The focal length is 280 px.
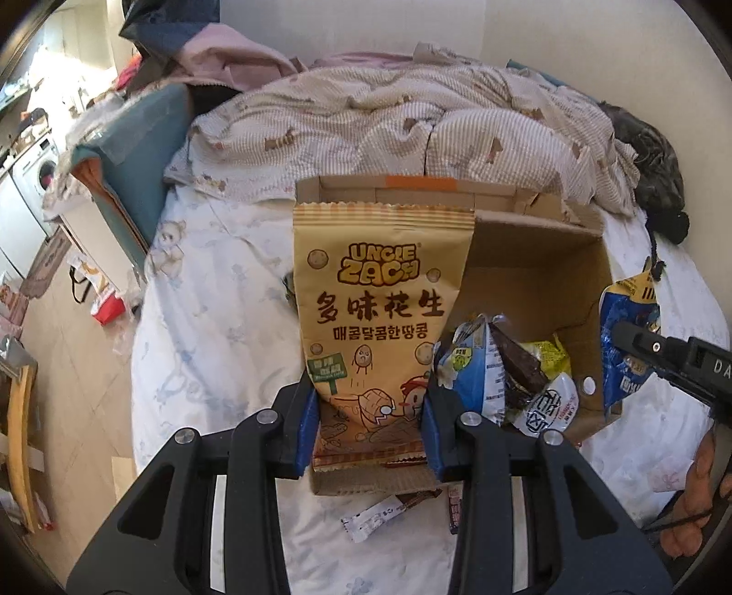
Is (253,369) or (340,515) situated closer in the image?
(340,515)

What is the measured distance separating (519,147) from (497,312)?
289 millimetres

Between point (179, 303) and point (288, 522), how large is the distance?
0.951ft

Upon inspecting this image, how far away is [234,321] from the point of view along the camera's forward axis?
30.5cm

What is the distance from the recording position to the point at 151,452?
0.660 feet

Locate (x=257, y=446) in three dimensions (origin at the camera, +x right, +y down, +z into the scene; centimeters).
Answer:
(-3.0, 4.2, 6.5)

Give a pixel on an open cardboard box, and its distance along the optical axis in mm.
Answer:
(540, 266), 291 mm

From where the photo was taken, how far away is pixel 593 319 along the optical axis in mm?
220

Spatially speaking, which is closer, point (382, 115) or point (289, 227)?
point (289, 227)

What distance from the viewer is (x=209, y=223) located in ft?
1.30

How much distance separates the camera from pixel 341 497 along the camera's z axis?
20.1 centimetres

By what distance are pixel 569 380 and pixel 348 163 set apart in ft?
1.54

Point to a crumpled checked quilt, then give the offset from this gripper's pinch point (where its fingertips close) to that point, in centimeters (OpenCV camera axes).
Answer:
(412, 119), offset (8.1, -34.9, 30.6)

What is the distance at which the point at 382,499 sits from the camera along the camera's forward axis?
203 mm

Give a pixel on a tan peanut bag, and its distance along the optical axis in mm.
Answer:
(382, 293), 82 mm

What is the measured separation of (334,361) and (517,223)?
18.0cm

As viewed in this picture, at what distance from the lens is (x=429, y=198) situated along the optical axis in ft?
1.15

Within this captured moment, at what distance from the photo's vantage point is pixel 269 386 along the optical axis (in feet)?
0.86

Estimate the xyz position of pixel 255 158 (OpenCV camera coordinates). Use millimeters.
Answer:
(-221, -268, 481)

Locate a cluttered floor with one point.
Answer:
[69, 366]

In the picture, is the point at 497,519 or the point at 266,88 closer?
the point at 497,519
